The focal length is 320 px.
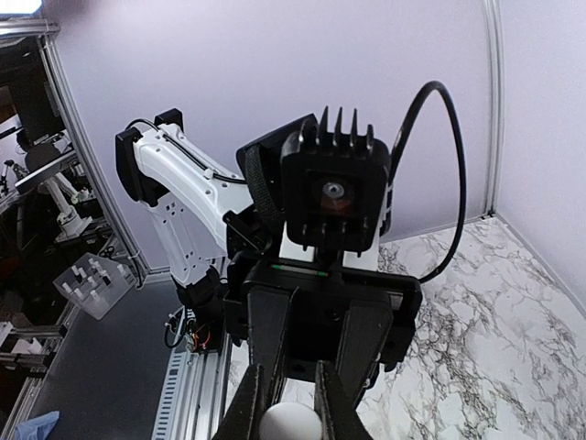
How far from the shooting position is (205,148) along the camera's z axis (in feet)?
2.283

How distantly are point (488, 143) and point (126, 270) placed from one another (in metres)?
1.057

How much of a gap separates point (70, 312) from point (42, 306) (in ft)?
6.691

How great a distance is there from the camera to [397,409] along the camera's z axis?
0.405 meters

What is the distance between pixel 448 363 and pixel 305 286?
0.454m

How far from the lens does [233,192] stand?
326 millimetres

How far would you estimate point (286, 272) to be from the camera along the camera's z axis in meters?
0.155

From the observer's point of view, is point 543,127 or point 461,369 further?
point 543,127

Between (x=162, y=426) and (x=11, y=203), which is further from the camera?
(x=11, y=203)

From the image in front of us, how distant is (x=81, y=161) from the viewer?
666 millimetres

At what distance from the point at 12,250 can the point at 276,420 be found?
3.654 metres

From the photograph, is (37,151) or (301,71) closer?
(301,71)

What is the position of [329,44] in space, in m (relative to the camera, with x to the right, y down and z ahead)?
(0.093, -0.361, 0.589)

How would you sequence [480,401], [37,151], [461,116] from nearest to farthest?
[480,401] → [461,116] → [37,151]

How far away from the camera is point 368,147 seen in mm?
94

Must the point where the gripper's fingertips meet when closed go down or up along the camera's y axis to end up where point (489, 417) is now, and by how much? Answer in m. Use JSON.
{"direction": "down", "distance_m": 0.249}

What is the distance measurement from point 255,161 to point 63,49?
700 mm

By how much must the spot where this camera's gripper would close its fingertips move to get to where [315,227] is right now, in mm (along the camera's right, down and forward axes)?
(11, -48, 29)

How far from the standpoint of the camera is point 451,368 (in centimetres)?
43.5

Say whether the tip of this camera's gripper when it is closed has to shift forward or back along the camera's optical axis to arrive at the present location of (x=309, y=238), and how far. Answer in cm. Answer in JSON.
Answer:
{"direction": "forward", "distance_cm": 3.4}

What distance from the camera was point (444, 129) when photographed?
2.260ft

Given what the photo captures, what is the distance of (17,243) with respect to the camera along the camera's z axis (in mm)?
2525

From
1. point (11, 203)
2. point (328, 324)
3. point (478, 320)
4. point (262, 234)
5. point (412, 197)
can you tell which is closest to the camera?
point (328, 324)

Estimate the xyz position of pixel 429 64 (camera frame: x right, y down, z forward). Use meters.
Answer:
(0.330, -0.348, 0.610)

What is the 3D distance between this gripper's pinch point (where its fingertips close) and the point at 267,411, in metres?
0.027

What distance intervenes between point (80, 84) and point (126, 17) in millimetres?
196

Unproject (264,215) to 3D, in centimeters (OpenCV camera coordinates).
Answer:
(-1.6, -0.1, 24.4)
